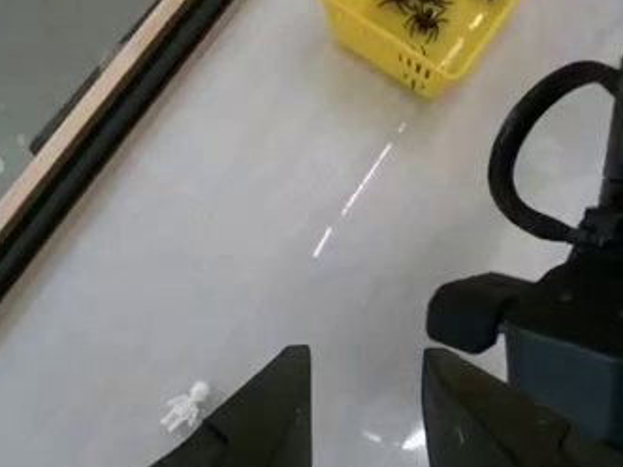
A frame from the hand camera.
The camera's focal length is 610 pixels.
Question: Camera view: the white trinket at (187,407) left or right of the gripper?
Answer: left

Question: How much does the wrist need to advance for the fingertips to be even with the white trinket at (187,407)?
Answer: about 22.4 cm

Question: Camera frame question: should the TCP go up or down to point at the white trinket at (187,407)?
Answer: down

